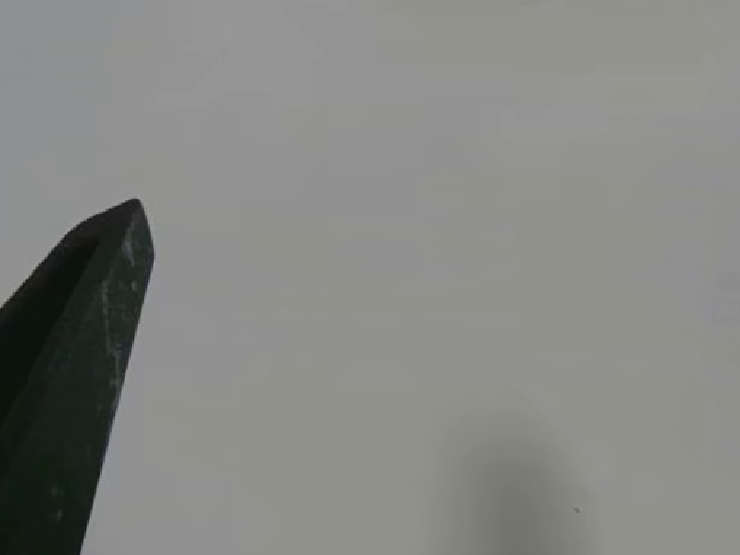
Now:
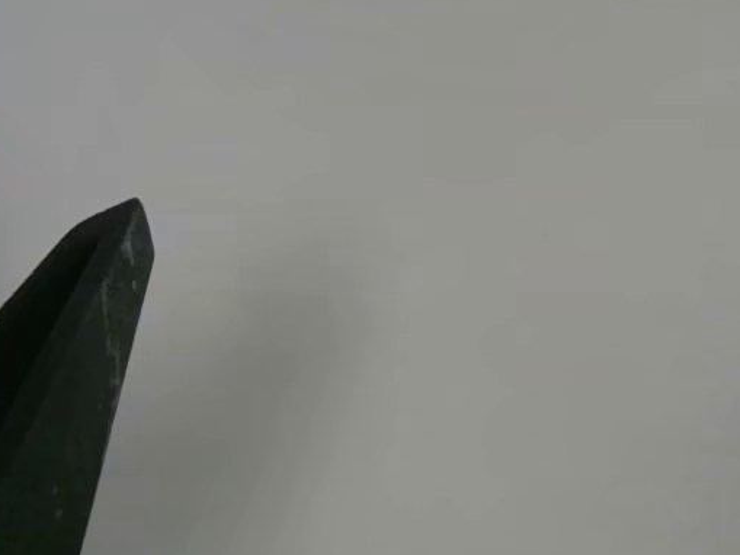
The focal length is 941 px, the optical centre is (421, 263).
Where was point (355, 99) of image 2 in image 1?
[400, 6]
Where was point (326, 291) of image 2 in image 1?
[375, 133]
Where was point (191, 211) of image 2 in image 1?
[246, 89]
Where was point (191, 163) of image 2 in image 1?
[247, 58]
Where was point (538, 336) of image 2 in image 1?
[594, 151]
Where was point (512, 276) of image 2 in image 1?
[561, 111]
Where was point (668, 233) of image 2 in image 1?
[715, 69]
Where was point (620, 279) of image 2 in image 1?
[672, 105]
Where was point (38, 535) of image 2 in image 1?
on the gripper
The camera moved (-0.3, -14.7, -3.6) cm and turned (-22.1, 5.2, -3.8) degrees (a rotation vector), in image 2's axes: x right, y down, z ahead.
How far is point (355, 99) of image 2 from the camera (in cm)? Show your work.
Match in image 1: (400, 6)
Lens distortion: small
Corrected for the turn = (400, 6) rotated by (22.1, -5.2, 3.8) degrees = (334, -463)
Parallax in y = -463 - 99 = -562 px
Pixels from centre = -463 - 263 = -726 px
Depth = (focal length * move down - pixels from centre * move ahead) / parallax = (941 * (-14.7) - (-726) * (-3.6)) / (-562) = (-13832.7 - 2613.6) / (-562) = -16446.3 / (-562) = 29.3 cm
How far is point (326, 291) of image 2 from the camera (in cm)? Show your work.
Match in image 1: (375, 133)
Lens distortion: small
Corrected for the turn = (375, 133) rotated by (22.1, -5.2, 3.8) degrees = (298, -289)
Parallax in y = -289 - 291 = -580 px
Pixels from centre = -289 - 263 = -552 px
Depth = (focal length * move down - pixels from centre * move ahead) / parallax = (941 * (-14.7) - (-552) * (-3.6)) / (-580) = (-13832.7 - 1987.2) / (-580) = -15819.9 / (-580) = 27.3 cm
